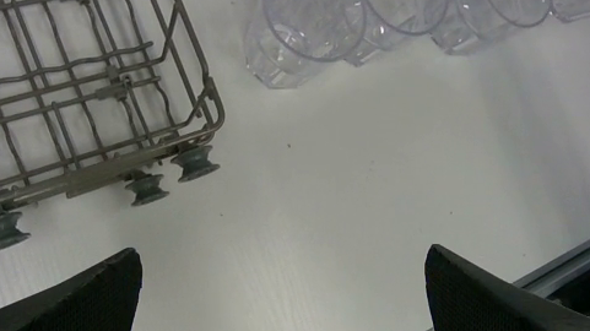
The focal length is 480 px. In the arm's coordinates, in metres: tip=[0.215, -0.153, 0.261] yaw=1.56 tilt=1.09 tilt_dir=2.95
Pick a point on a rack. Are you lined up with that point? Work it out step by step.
Rack: pixel (47, 71)
Going straight down, the gripper lands at: (179, 274)
Error right in the image ≈ -0.105 m
Error up in the image ≈ 0.149 m
Image right, in the arm's axes = (cos(yaw), sin(yaw)) = (cos(1.56), sin(1.56)) = (0.011, 1.000)
Image up, in the arm's axes = (-sin(yaw), cos(yaw)) = (-1.000, 0.011)
Move = error right * image right + error up * image up = -0.105 * (0.011, 1.000) + 0.149 * (-1.000, 0.011) = (-0.150, -0.103) m
Target = tip + move = (0.215, -0.153) + (-0.150, -0.103) = (0.065, -0.256) m
Length of the move = sqrt((-0.150)^2 + (-0.103)^2) = 0.182 m
Lined up (within 0.02 m)? 0.182 >= 0.02, so no
